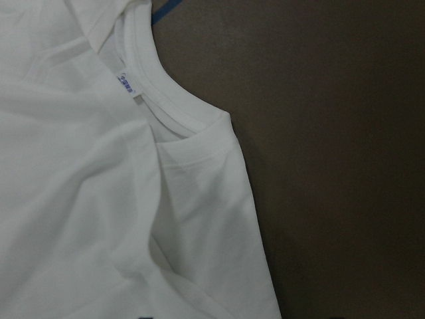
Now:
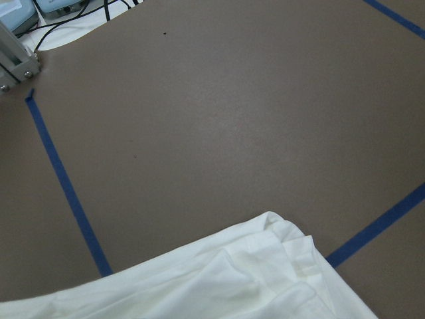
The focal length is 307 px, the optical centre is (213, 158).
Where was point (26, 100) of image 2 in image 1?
out of view
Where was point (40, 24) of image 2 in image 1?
out of view
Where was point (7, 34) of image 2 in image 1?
out of view
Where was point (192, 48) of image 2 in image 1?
out of view
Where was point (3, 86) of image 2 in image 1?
out of view
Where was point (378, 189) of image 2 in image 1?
out of view
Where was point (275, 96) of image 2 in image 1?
out of view
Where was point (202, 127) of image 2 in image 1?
out of view
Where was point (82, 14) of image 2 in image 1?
out of view
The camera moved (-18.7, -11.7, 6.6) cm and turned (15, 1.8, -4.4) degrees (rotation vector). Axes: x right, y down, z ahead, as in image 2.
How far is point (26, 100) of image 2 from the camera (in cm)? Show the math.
Match in image 1: out of view, so can't triangulate
Depth ≈ 37.9 cm
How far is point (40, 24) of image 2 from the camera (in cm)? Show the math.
Match in image 1: out of view, so can't triangulate
Depth ≈ 61.7 cm
